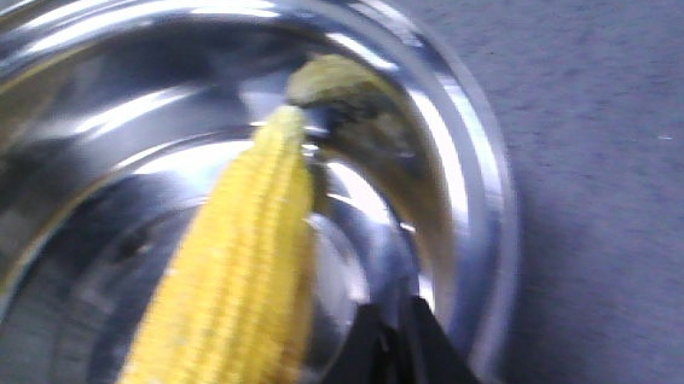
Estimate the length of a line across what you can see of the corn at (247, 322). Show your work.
True size ≈ 5.9 cm
Edge pixels: (158, 286), (302, 345)
Size in the image = √((302 - 158)² + (345 - 286)²) = 156 px
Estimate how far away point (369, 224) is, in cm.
25.9
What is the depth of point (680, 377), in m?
0.269
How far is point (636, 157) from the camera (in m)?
0.327
